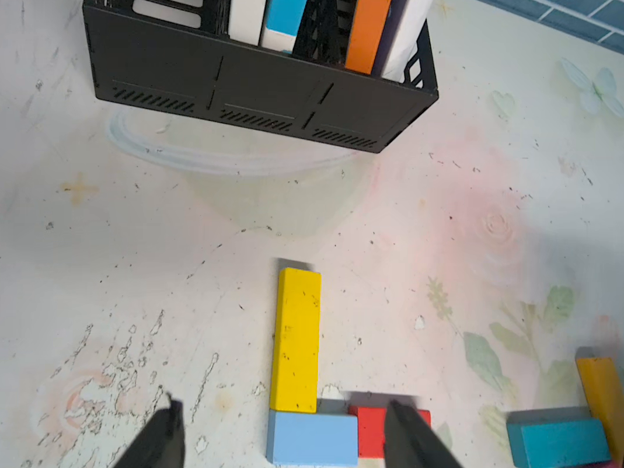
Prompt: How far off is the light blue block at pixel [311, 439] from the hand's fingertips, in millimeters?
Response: 195 millimeters

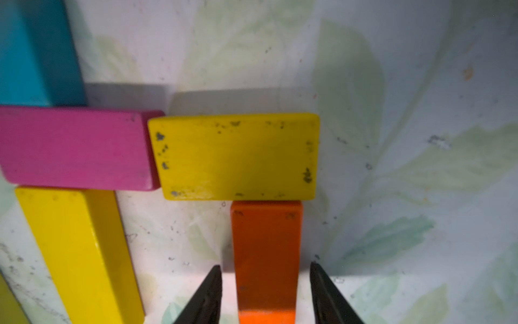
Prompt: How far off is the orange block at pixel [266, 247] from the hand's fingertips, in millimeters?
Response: 27 millimeters

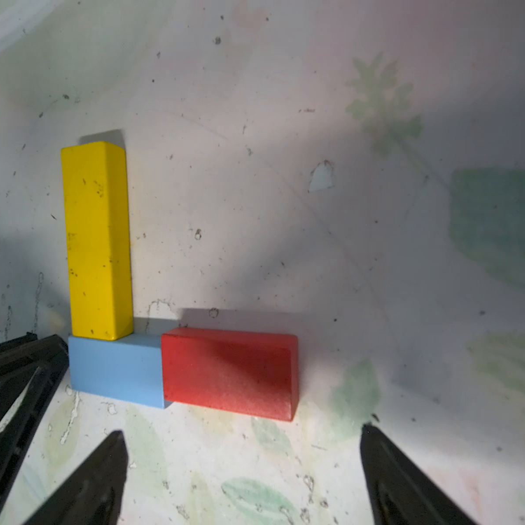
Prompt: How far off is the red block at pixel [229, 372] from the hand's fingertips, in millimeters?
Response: 29 millimeters

